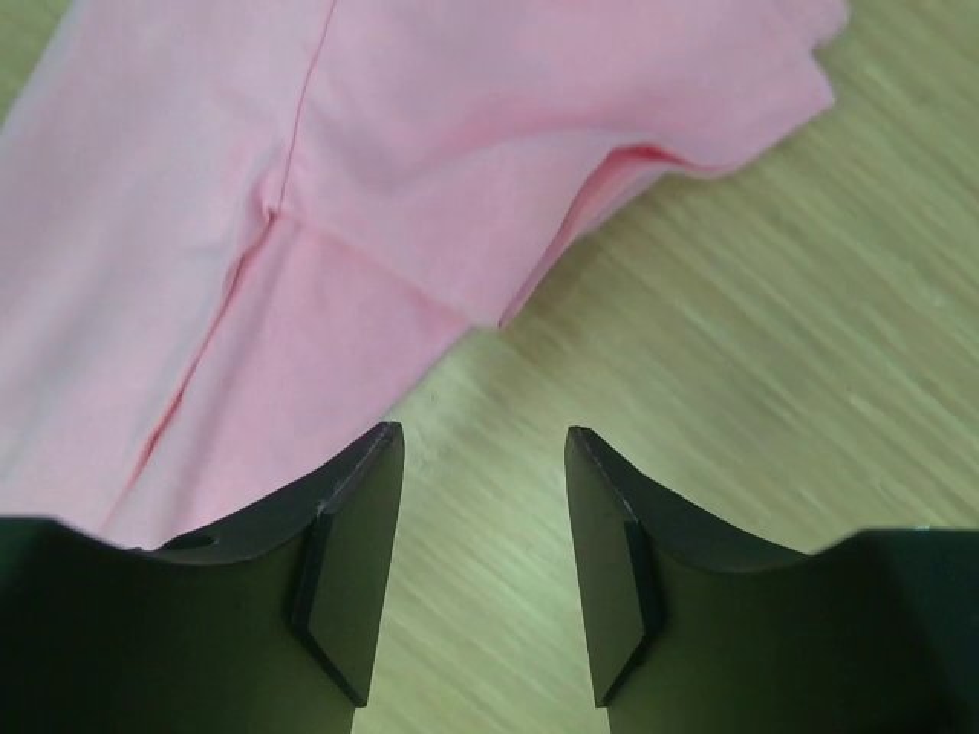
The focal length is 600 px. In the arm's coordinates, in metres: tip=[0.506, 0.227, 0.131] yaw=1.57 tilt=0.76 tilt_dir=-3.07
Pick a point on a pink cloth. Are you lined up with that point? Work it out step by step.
Pink cloth: at (266, 199)
Where the gripper would land if lowered vertically: (501, 378)
Gap right in the picture ~ -0.101 m
Gap up in the picture ~ 0.076 m
Picture right, in the arm's axes = (cos(yaw), sin(yaw)) = (cos(1.57), sin(1.57)) = (0.001, 1.000)
Picture up, in the arm's axes = (-sin(yaw), cos(yaw)) = (-1.000, 0.001)
Move = gap right * picture right + gap up * picture up = -0.101 * (0.001, 1.000) + 0.076 * (-1.000, 0.001) = (-0.076, -0.101) m
Goal = tip + move = (0.506, 0.227) + (-0.076, -0.101) = (0.430, 0.126) m
Distance to move = sqrt((-0.076)**2 + (-0.101)**2) = 0.126 m
Lined up (within 0.02 m)? 0.126 >= 0.02, so no
